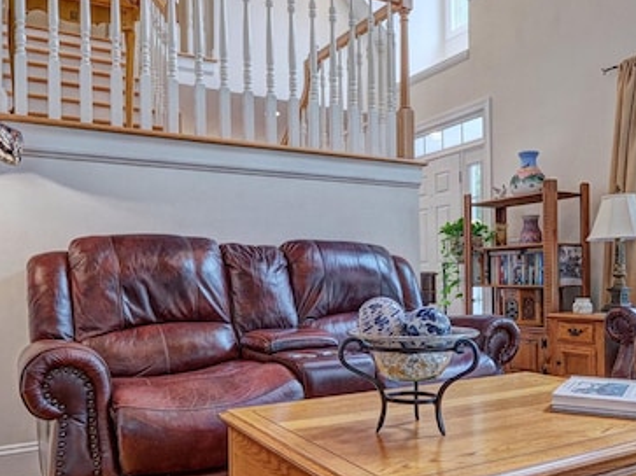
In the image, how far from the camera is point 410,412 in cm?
143

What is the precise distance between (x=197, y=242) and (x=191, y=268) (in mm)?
157

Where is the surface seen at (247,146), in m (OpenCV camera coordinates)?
(-0.36, -0.47, 3.14)

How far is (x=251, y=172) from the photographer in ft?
10.4

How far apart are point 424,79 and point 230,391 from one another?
201 inches

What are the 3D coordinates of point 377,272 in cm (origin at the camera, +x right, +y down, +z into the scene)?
(31, 18, 303)

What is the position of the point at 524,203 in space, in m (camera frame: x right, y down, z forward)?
(1.65, -0.27, 4.62)

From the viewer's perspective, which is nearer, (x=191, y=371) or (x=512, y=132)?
(x=191, y=371)

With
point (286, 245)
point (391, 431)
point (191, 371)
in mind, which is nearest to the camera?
point (391, 431)

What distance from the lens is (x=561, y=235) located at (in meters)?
4.68

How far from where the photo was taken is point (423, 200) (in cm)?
638

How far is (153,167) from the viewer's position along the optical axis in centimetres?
295

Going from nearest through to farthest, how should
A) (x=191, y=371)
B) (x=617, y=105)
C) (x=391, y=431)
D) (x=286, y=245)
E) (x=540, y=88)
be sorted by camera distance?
(x=391, y=431), (x=191, y=371), (x=286, y=245), (x=617, y=105), (x=540, y=88)

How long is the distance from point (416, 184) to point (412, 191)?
0.05m

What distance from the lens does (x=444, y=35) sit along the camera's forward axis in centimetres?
630

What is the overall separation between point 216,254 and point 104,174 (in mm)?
653

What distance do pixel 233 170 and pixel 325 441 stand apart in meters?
2.13

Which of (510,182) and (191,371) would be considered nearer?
(191,371)

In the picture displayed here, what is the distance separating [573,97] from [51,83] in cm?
369

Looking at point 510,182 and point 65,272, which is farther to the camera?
point 510,182

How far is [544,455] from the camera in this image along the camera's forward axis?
1.07 m

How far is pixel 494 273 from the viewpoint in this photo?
4.71 meters

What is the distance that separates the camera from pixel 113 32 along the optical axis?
2911 mm
